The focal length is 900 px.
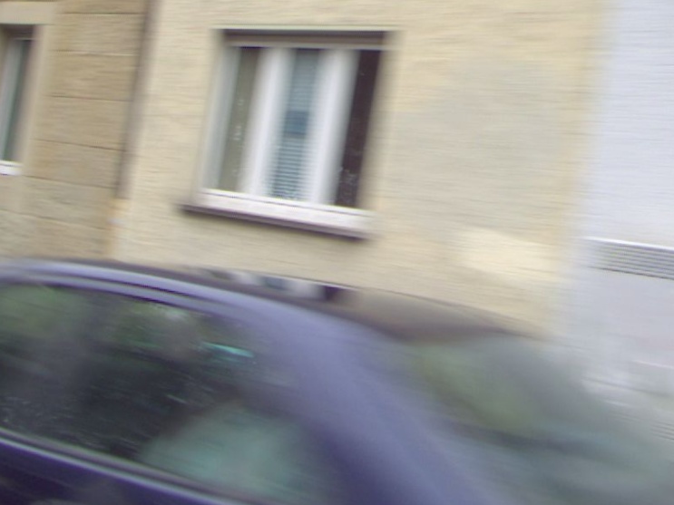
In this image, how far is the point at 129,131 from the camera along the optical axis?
29.3 ft

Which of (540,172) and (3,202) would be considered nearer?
(540,172)

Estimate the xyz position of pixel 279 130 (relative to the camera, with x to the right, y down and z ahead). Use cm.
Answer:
(-51, -107, 813)

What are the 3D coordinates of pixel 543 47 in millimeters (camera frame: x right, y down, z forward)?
(1531, -1461, 6537)

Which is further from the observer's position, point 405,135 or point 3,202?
point 3,202

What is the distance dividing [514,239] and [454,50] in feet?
5.07

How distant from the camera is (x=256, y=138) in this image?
8166 mm

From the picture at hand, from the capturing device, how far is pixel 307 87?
802cm

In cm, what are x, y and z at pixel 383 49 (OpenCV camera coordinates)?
(39, -164, 750)

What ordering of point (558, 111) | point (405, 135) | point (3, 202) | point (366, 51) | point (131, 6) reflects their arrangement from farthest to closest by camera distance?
point (3, 202) > point (131, 6) > point (366, 51) > point (405, 135) > point (558, 111)

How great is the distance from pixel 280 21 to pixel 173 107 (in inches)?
53.6

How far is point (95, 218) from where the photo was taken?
8991 millimetres

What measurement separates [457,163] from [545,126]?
0.75 m

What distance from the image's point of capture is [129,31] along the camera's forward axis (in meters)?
8.95

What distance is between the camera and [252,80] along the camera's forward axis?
8.37m

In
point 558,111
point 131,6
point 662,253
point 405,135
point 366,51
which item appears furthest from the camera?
point 131,6

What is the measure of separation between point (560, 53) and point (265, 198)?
2.92 meters

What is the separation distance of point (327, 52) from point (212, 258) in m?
2.06

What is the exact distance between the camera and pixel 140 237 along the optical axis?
341 inches

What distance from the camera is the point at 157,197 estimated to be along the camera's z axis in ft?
28.1

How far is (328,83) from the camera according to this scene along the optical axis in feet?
25.6

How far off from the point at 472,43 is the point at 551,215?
1464 mm

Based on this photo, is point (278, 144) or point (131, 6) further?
point (131, 6)
